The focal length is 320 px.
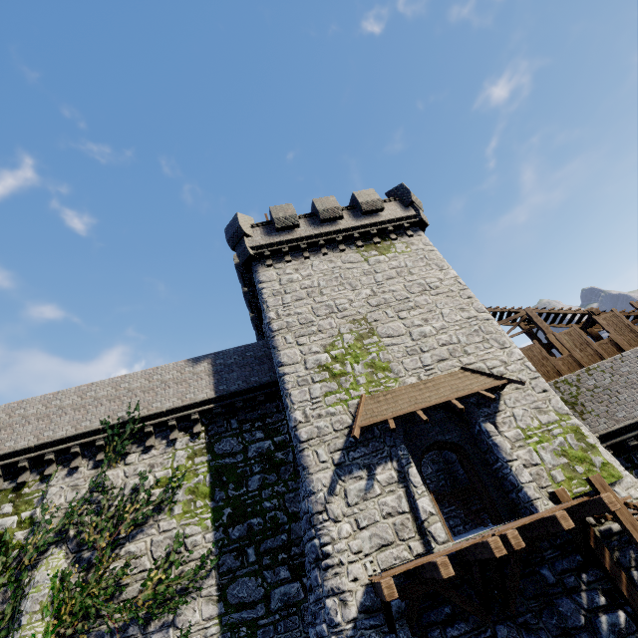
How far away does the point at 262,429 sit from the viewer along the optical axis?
46.9 ft

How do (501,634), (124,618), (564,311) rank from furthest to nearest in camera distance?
1. (564,311)
2. (124,618)
3. (501,634)

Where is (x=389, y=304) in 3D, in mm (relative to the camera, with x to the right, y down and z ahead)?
(3256, -670, 14781)

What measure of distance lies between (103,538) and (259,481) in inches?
226

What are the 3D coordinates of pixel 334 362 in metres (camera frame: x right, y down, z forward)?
(0.63, 1.76, 12.91)

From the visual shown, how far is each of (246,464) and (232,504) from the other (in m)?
1.53

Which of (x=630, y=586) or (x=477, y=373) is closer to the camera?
(x=630, y=586)

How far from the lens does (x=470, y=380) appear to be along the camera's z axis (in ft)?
38.7

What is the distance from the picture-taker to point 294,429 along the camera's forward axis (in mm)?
11344

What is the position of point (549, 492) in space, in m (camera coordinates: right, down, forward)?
(7.12, 5.36, 9.84)

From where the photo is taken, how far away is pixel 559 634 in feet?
26.7

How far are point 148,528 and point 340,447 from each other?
8088 millimetres

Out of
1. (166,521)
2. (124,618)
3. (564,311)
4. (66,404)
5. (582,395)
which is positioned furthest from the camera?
(564,311)

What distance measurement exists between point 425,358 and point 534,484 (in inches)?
206

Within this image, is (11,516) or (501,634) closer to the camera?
(501,634)

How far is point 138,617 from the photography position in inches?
404

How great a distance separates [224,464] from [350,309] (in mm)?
8560

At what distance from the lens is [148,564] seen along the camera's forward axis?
1134 cm

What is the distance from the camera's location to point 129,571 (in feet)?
36.9

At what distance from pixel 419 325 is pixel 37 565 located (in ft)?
55.7

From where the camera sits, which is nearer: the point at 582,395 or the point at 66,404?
the point at 582,395

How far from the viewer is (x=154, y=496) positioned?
41.6 feet

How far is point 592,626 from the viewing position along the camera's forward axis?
313 inches
